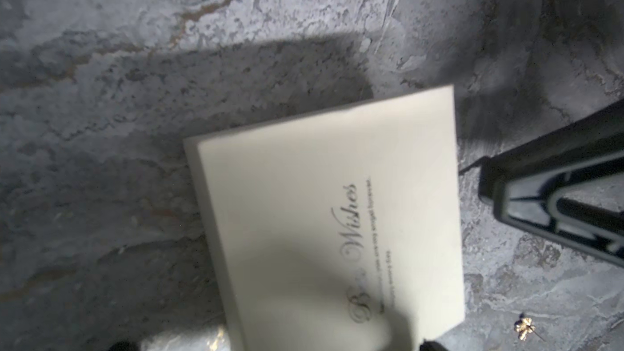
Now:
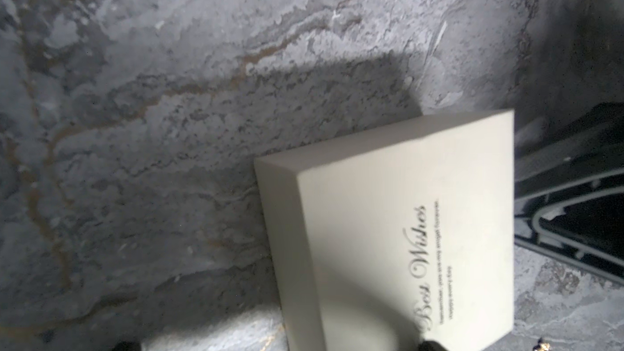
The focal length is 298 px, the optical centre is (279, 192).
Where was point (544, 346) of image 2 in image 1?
[526, 321]
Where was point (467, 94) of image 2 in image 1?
[431, 58]
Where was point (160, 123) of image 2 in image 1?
[93, 83]
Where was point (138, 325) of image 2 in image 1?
[80, 300]
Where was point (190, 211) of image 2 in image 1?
[132, 178]
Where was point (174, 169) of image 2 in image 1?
[111, 132]
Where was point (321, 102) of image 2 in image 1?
[271, 63]
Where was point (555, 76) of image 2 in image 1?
[524, 41]
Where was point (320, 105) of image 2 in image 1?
[271, 67]
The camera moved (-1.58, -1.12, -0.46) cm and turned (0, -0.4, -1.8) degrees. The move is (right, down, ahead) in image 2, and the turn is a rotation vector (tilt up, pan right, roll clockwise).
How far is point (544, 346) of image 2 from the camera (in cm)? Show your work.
Same point in image 1: (526, 321)
Lens distortion: small, but non-square pixels can throw off triangulation
Depth ≈ 19.0 cm
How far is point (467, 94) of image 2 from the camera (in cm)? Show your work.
Same point in image 1: (431, 58)
Lens distortion: small, but non-square pixels can throw off triangulation
Depth ≈ 13.4 cm
